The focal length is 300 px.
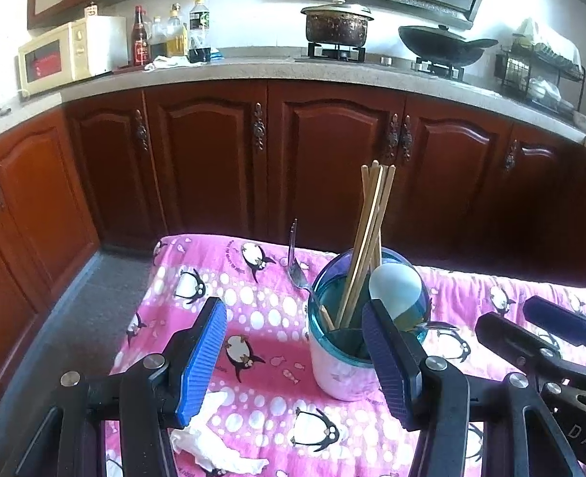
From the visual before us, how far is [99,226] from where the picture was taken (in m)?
1.13

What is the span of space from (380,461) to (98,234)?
137.6 cm

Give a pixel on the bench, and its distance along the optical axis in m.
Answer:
(393, 474), 0.227 m

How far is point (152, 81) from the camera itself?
0.75m

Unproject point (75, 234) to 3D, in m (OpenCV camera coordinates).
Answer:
(-0.915, -0.012, 1.008)

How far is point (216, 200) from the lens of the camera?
1.01 metres

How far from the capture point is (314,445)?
0.26 metres

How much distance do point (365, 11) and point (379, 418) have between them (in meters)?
1.08

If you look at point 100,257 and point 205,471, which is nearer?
point 205,471

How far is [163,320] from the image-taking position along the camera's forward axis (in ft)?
1.21

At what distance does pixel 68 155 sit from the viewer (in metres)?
0.89

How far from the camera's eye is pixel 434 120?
775 mm

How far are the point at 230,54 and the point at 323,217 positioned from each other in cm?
84.4

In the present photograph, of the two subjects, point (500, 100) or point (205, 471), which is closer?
point (205, 471)

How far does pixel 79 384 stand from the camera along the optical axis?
0.07 metres

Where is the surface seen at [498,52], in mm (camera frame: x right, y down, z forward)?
(1024, -920, 992)

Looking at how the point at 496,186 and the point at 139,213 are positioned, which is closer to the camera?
the point at 496,186

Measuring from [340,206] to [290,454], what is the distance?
827mm
